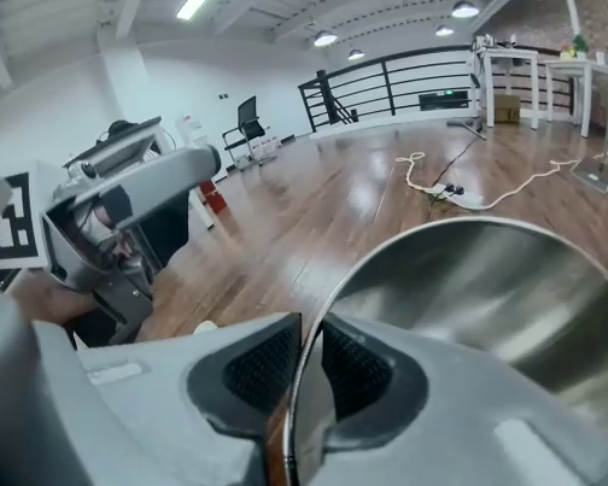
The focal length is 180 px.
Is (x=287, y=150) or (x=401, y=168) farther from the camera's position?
(x=287, y=150)

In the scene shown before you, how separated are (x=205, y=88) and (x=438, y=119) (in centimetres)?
369.5

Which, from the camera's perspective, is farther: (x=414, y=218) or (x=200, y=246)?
(x=200, y=246)

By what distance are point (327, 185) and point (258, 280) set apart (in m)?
0.701

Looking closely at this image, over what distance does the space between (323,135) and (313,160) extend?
1583 millimetres

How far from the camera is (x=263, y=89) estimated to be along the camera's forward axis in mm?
3226

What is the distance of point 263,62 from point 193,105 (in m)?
2.219

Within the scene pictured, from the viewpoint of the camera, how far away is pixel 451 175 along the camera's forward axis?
680 millimetres

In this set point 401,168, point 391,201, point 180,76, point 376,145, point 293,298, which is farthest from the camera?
point 180,76

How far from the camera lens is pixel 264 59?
2.969 metres

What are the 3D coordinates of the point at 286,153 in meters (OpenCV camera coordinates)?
(-0.271, -1.319, 2.497)

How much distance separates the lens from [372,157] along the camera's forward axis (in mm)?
1194

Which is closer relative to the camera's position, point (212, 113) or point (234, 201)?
point (234, 201)

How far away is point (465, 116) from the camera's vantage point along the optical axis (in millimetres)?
1548

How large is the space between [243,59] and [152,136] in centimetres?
364.4

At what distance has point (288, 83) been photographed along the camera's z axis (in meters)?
3.713

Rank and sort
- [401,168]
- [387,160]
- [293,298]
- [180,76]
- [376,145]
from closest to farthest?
[293,298] < [401,168] < [387,160] < [376,145] < [180,76]

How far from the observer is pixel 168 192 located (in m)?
0.099

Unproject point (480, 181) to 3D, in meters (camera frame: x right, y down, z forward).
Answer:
(0.773, -0.251, 0.565)

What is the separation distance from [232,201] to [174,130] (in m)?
2.024

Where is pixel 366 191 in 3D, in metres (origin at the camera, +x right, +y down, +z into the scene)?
(0.301, -0.249, 0.826)

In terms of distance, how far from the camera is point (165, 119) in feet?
6.483

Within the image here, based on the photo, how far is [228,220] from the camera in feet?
3.785
